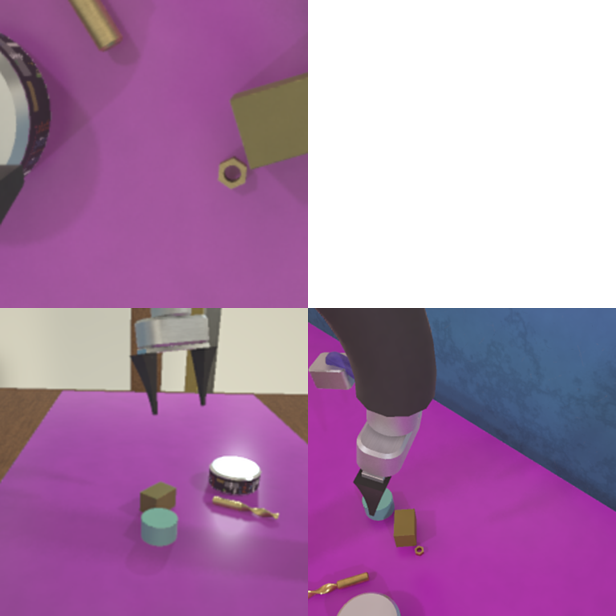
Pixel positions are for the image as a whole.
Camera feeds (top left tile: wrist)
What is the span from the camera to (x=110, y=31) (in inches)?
11.28

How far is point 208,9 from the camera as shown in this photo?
288 mm

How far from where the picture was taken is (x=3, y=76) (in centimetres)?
27.5

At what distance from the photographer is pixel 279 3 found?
28.1cm

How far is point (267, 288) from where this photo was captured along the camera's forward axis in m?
0.31

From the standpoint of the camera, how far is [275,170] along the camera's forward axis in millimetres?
296

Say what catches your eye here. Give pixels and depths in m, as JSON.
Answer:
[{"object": "block", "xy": [292, 116], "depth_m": 0.258}, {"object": "nut", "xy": [225, 179], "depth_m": 0.295}]

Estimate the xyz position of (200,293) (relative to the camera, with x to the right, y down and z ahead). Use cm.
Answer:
(2.3, 6.9, 31.4)

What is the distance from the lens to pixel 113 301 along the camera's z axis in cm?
32.3

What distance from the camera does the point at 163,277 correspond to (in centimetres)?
31.6
